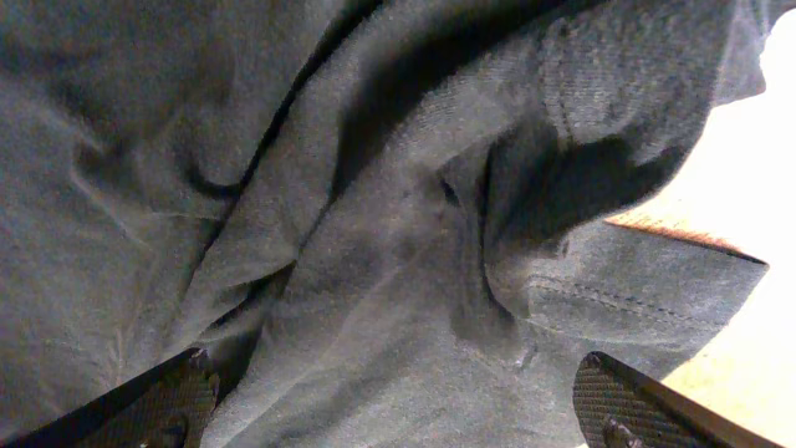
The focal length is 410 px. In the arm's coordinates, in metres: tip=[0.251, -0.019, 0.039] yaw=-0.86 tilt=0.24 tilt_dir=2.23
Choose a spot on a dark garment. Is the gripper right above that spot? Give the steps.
Dark garment: at (314, 176)
Going straight down, the gripper lands at: (423, 282)
Error right in the image ≈ -0.028 m
Error up in the image ≈ 0.038 m
Image right, in the arm's axes = (cos(yaw), sin(yaw)) = (cos(-0.86), sin(-0.86)) = (0.652, -0.758)
Image up, in the arm's axes = (-sin(yaw), cos(yaw)) = (0.758, 0.652)
Move = error right · image right + error up · image up = -0.028 · (0.652, -0.758) + 0.038 · (0.758, 0.652) = (0.011, 0.046) m
Goal = tip + move = (0.251, -0.019) + (0.011, 0.046) = (0.262, 0.027) m
Distance to move = √(0.011² + 0.046²) = 0.047 m
Lined up (within 0.02 m)? 0.047 ≥ 0.02, so no
